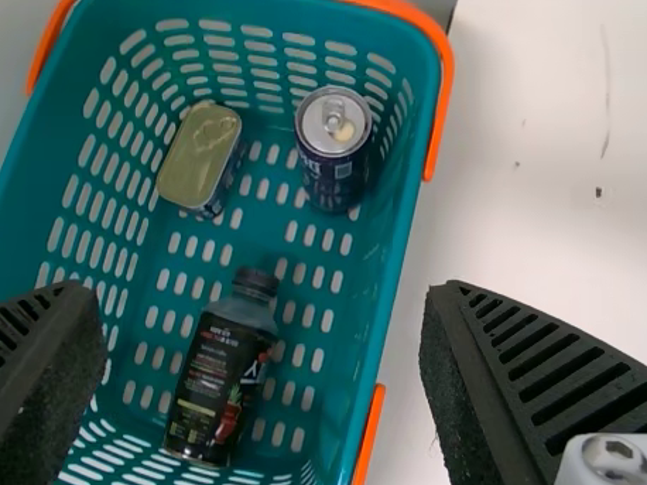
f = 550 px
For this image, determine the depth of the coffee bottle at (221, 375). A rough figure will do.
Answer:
Around 0.44 metres.
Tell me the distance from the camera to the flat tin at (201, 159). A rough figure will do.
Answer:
Around 0.50 metres.
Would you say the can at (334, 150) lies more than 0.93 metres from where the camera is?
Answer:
No.
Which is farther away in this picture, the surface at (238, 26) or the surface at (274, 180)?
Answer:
The surface at (274, 180).
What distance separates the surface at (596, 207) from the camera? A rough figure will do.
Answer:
Around 0.39 metres.
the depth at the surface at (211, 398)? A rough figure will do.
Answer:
Around 0.43 metres.
